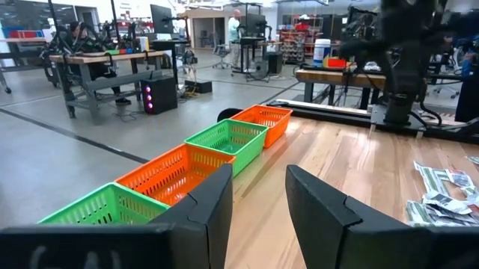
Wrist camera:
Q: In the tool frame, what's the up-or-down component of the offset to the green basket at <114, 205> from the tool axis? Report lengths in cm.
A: down: 14.1
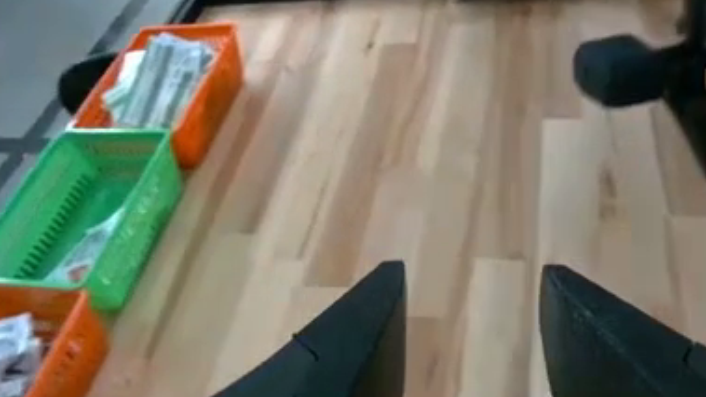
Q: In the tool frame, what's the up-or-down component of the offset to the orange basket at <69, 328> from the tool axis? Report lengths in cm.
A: down: 15.9
